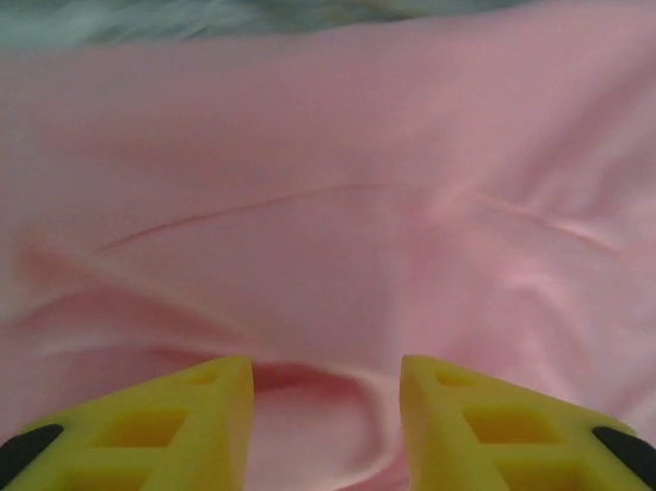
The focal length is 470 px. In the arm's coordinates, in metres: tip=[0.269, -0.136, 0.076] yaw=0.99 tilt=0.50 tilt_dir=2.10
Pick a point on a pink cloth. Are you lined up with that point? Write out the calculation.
Pink cloth: pixel (326, 205)
Going straight down, the gripper lands at: (282, 313)
Error right in the image ≈ 0.014 m
Error up in the image ≈ 0.035 m
Image right, in the arm's axes = (cos(yaw), sin(yaw)) = (cos(0.99), sin(0.99)) = (0.549, 0.836)
Image up, in the arm's axes = (-sin(yaw), cos(yaw)) = (-0.836, 0.549)
Move = error right × image right + error up × image up = 0.014 × (0.549, 0.836) + 0.035 × (-0.836, 0.549) = (-0.022, 0.031) m
New position = tip + move = (0.269, -0.136) + (-0.022, 0.031) = (0.247, -0.105) m
Distance to move = √((-0.022)² + 0.031²) = 0.038 m
Lined up (within 0.02 m)? 0.038 ≥ 0.02, so no
